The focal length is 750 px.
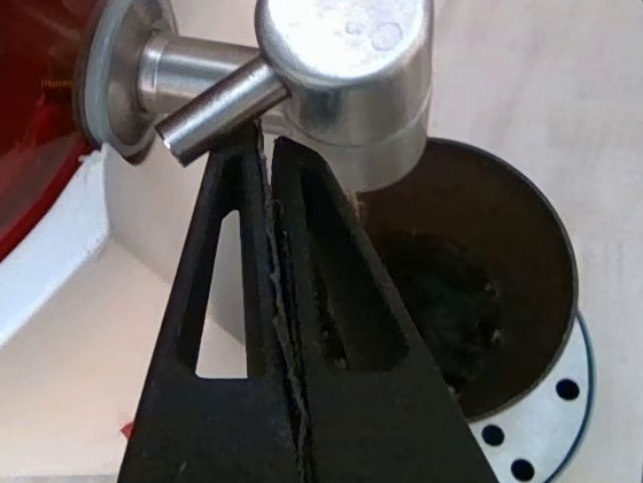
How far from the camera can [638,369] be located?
0.350 m

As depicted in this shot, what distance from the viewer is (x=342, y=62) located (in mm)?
99

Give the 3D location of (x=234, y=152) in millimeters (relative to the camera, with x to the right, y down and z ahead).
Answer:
(-14, -14, 116)

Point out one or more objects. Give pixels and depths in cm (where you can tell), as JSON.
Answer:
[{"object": "perforated drip tray", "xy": [547, 426], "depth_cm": 30.1}, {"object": "black cup", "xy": [466, 277]}, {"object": "dispenser tap", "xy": [346, 59], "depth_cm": 10.0}]

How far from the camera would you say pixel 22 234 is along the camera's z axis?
132 millimetres

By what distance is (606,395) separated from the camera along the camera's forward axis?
0.349 meters

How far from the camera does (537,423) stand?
0.302m

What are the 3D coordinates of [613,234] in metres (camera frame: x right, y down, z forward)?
(0.131, -0.004, 0.371)

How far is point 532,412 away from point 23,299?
22.5 centimetres

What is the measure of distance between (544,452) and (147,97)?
22.5 centimetres

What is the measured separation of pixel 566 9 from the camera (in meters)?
0.401

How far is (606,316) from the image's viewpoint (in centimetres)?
36.0

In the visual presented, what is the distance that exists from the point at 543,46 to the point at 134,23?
0.312m

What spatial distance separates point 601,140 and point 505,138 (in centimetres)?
4.3

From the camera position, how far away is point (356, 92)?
0.101 meters
